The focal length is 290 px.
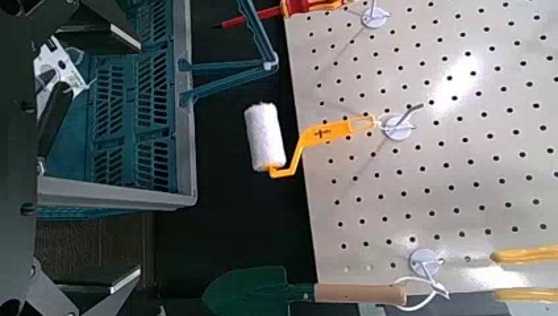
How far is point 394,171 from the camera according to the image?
1.244ft

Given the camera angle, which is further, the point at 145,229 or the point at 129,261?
the point at 145,229

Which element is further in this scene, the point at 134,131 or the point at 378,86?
the point at 378,86

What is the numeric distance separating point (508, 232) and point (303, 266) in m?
0.257

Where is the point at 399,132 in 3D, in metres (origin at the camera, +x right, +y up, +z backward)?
(0.161, 0.037, -0.384)

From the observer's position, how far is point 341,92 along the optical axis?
415mm

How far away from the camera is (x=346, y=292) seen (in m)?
0.287

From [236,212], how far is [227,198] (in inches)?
1.07

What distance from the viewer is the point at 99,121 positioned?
1.205 feet

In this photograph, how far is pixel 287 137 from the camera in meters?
0.438

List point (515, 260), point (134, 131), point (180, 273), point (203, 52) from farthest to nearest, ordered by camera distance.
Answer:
point (203, 52), point (180, 273), point (134, 131), point (515, 260)

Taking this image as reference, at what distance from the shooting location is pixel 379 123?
335mm

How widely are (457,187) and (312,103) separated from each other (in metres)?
0.223

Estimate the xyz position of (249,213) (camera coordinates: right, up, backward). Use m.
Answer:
(-0.047, -0.082, -0.432)

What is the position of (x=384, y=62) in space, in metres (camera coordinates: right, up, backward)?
(0.150, 0.140, -0.407)

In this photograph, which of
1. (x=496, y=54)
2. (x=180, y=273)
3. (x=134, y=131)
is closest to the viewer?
(x=134, y=131)

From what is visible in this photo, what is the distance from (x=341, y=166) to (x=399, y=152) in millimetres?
79

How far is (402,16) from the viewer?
0.413 metres

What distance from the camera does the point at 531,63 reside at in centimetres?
36.2

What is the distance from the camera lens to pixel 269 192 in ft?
1.412

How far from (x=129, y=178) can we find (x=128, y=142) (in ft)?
0.147

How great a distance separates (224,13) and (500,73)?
0.438 metres

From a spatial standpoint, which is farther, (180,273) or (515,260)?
(180,273)
